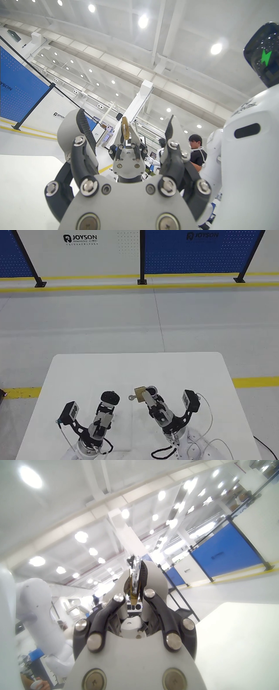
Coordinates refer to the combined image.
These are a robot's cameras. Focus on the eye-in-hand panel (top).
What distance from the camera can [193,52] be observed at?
3472mm

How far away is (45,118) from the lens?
2372 mm

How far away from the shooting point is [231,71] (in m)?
3.310

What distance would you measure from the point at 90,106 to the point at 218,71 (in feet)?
23.042

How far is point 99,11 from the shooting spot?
390.6 cm

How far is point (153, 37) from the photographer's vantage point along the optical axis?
3.774 meters

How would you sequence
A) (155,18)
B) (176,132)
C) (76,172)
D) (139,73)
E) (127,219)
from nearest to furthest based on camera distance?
(127,219)
(76,172)
(176,132)
(155,18)
(139,73)

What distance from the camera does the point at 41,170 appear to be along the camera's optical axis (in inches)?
17.71

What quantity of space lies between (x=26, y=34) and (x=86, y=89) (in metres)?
5.425

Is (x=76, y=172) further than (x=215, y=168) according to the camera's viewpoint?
No

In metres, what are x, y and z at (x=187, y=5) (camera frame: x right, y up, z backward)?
(1.493, 2.960, -2.501)

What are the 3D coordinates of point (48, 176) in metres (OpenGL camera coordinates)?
(-0.380, -0.276, -0.446)

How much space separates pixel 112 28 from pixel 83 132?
5.865 metres

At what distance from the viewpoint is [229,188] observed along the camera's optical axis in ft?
0.739

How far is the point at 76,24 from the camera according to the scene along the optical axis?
4.964m

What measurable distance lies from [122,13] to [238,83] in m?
4.922

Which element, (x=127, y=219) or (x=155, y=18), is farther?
(x=155, y=18)
